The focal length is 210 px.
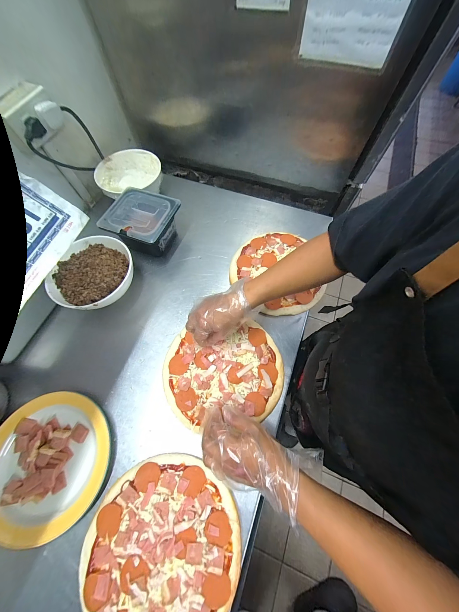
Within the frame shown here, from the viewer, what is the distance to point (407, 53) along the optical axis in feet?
1.34

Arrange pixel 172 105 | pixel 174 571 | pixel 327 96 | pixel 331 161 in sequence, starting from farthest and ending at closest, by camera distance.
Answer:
1. pixel 172 105
2. pixel 331 161
3. pixel 327 96
4. pixel 174 571

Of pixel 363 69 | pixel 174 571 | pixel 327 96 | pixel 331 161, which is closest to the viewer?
pixel 174 571

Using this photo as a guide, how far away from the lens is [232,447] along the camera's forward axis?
0.30 metres

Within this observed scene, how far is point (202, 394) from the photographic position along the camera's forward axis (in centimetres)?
44.6

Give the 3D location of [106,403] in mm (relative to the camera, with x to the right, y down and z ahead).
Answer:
(-274, 216, 467)

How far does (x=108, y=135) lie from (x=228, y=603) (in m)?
1.19

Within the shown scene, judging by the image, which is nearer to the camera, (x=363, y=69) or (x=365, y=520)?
(x=365, y=520)

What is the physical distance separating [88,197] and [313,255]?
0.74 m

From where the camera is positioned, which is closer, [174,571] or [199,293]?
[174,571]

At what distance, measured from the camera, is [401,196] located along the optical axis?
10.13 inches

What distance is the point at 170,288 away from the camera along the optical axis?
0.58m

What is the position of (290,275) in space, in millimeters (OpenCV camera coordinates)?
(112, -56, 384)

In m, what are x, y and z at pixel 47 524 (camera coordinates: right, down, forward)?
(-0.332, 0.399, 0.383)

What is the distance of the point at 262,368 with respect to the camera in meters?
0.46

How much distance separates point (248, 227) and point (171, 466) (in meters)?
0.63

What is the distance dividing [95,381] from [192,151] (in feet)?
2.54

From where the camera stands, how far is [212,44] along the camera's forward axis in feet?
2.12

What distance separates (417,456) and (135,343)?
0.52 metres

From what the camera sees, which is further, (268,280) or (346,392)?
(268,280)

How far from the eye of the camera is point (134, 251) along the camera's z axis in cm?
61.5

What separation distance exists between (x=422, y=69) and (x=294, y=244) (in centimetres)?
40.7

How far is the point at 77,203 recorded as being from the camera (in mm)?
671
